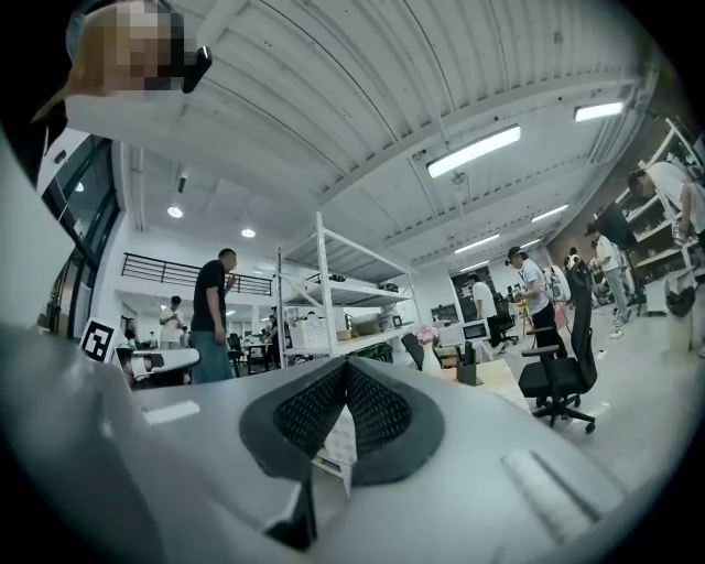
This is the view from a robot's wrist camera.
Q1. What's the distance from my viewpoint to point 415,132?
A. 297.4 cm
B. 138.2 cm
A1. B.

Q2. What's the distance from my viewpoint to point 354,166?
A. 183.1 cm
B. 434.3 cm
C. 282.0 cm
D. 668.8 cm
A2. A.

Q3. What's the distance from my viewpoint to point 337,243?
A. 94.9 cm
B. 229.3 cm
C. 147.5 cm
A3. C.

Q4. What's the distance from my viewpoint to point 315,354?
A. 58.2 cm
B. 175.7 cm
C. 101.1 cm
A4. C.

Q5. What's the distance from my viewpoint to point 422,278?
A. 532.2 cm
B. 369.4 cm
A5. A.

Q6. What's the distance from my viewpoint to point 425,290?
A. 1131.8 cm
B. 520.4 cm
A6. B.

